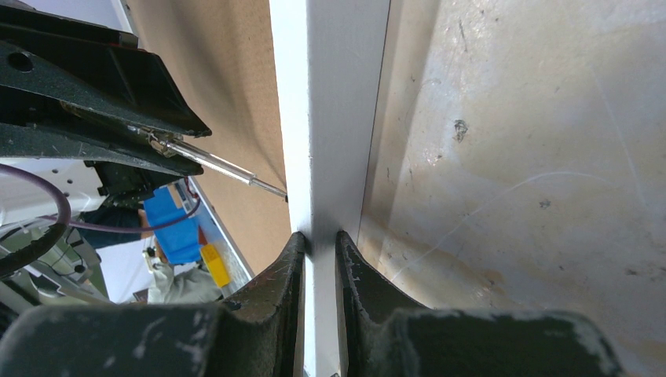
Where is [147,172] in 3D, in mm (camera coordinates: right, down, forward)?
(-305, -30, 554)

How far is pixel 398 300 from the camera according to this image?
77 millimetres

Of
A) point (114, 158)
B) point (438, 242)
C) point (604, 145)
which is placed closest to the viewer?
point (604, 145)

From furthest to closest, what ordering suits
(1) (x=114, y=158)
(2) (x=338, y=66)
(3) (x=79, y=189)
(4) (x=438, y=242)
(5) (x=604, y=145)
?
(3) (x=79, y=189)
(1) (x=114, y=158)
(4) (x=438, y=242)
(2) (x=338, y=66)
(5) (x=604, y=145)

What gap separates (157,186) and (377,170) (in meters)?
0.545

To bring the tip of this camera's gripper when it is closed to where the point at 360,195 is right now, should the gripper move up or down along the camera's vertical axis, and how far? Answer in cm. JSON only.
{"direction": "up", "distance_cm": 1.8}

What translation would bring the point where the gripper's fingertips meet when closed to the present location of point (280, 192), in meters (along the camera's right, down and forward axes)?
(-0.026, -0.019, 0.044)

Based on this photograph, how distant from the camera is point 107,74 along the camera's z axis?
0.178 metres

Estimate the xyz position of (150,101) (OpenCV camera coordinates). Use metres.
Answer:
(-0.094, -0.046, 0.174)

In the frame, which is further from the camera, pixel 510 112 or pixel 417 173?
pixel 417 173

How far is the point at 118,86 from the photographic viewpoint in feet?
0.570

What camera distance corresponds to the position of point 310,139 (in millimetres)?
100

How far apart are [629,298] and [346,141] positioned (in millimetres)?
79

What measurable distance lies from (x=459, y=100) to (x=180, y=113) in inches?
5.63

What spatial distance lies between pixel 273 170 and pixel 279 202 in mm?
21

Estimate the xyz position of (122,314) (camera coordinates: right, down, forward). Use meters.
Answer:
(-0.021, 0.012, 0.034)

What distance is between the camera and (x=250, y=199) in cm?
26.3

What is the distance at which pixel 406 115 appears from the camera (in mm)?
99

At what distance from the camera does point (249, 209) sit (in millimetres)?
275

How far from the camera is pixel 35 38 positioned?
0.528 ft

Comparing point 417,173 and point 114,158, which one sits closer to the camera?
point 417,173

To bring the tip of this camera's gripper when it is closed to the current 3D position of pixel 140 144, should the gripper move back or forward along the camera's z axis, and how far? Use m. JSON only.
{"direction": "forward", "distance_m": 0.021}

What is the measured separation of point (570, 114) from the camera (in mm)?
62

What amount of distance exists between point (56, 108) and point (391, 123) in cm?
18.0

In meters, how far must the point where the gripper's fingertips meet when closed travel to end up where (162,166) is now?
0.088

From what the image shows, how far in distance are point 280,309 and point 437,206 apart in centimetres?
5.8

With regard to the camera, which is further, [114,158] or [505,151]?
[114,158]
